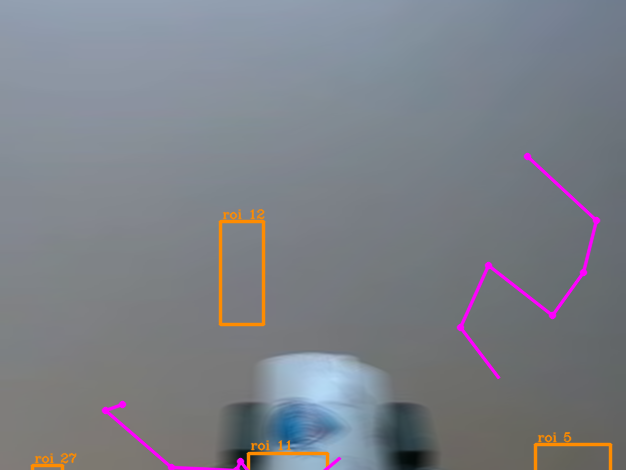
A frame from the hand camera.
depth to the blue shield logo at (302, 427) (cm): 15.5
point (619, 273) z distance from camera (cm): 39.7
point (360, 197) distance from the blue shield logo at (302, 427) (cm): 27.4
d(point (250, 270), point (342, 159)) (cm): 9.1
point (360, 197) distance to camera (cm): 41.8
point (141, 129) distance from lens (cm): 43.8
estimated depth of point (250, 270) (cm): 42.3
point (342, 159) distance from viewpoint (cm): 42.2
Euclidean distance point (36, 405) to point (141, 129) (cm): 20.0
